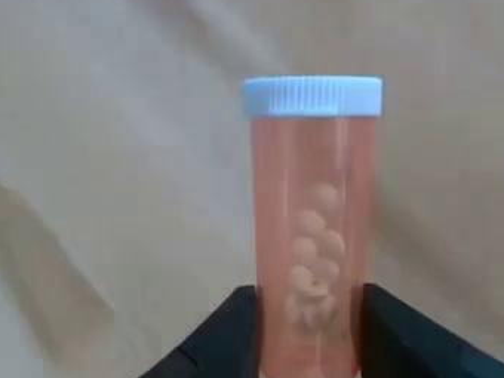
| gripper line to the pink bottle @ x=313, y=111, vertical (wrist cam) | up by 4.5 cm |
